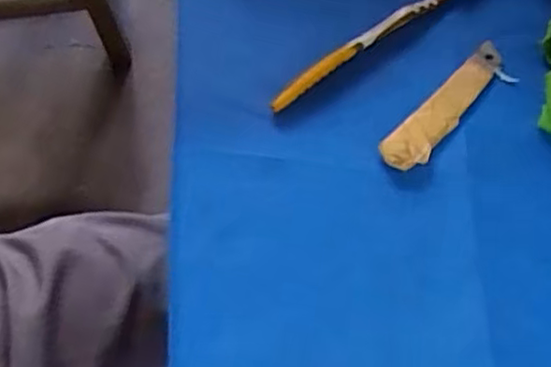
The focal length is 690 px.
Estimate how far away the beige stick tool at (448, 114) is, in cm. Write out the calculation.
Edge pixels: (385, 164), (501, 61)
Real size parallel to the image plane ≈ 9.2 cm
Apparent size = √((501 - 385)² + (164 - 61)²) = 155 px
Depth = focal length × real size / apparent size = 690 × 9.2 / 155 = 41.0 cm
